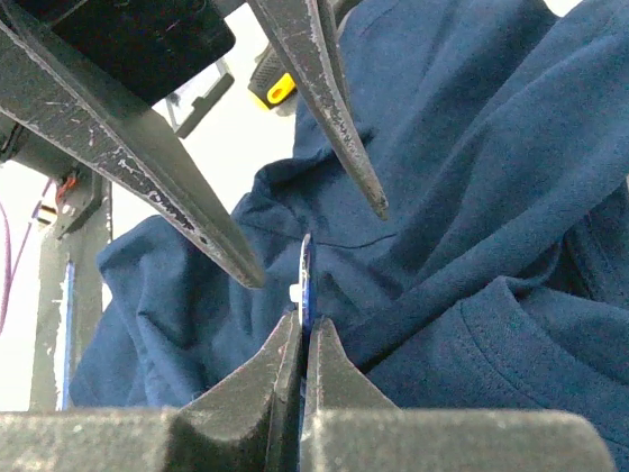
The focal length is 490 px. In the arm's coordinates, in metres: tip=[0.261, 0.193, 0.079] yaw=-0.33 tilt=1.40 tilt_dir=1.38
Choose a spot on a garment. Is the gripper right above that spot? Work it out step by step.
Garment: pixel (504, 303)
Spot straight below the gripper: (417, 376)
Offset right in the picture ≈ 0.053 m
Offset up in the picture ≈ 0.002 m
Picture right, in the arm's axes = (cos(yaw), sin(yaw)) = (cos(-0.33), sin(-0.33)) = (0.946, -0.324)
Picture up, in the arm's axes = (-sin(yaw), cos(yaw)) = (0.324, 0.946)
Move = offset right * picture right + offset up * picture up = 0.053 * (0.946, -0.324) + 0.002 * (0.324, 0.946) = (0.051, -0.015) m
New position = tip + move = (0.261, 0.193) + (0.051, -0.015) = (0.312, 0.178) m
Distance to move = sqrt(0.051^2 + (-0.015)^2) = 0.053 m
Lined up (within 0.02 m)? 0.053 >= 0.02, so no
